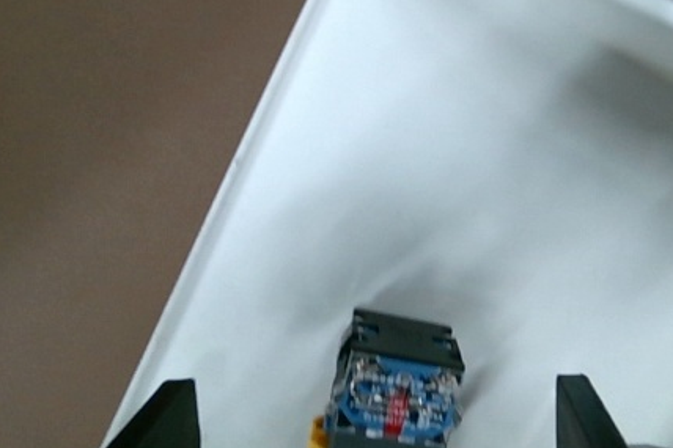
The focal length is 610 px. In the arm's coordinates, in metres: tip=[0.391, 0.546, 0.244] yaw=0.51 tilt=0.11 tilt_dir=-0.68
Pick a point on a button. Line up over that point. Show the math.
Button: pixel (397, 401)
Going straight down, the gripper lands at: (377, 374)
Error right in the image ≈ 0.005 m
Error up in the image ≈ -0.008 m
Image right, in the arm's axes = (cos(yaw), sin(yaw)) = (cos(0.51), sin(0.51)) = (0.873, 0.488)
Image up, in the arm's axes = (-sin(yaw), cos(yaw)) = (-0.488, 0.873)
Move = error right · image right + error up · image up = 0.005 · (0.873, 0.488) + (-0.008) · (-0.488, 0.873) = (0.008, -0.005) m
Target = tip + move = (0.391, 0.546) + (0.008, -0.005) = (0.399, 0.541) m
Distance to move = √(0.008² + (-0.005)²) = 0.009 m
Lined up to begin with (within 0.02 m)? 0.009 < 0.02, so yes
